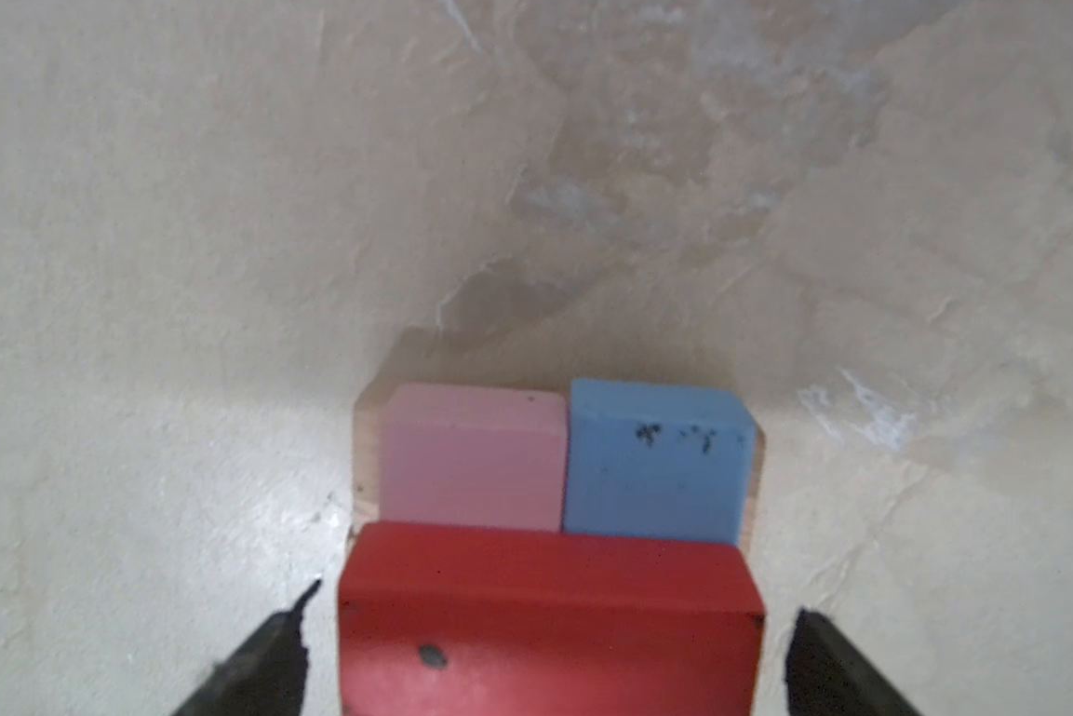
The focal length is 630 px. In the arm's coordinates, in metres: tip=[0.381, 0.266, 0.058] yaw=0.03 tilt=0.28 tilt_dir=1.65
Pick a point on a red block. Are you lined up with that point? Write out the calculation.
Red block: at (548, 670)
Where the gripper would land: (541, 661)
Gap right in the picture ≈ 0.001 m
Gap up in the picture ≈ 0.003 m
Picture right, in the arm's axes = (cos(yaw), sin(yaw)) = (cos(0.03), sin(0.03)) = (1.000, 0.030)
Picture up, in the arm's axes = (-sin(yaw), cos(yaw)) = (-0.030, 1.000)
Move = gap right × picture right + gap up × picture up = 0.001 × (1.000, 0.030) + 0.003 × (-0.030, 1.000) = (0.001, 0.003) m
Target = tip + move = (0.381, 0.266) + (0.001, 0.003) = (0.382, 0.269) m
Distance to move = √(0.001² + 0.003²) = 0.003 m
Lined up (within 0.02 m)? 0.003 < 0.02, so yes
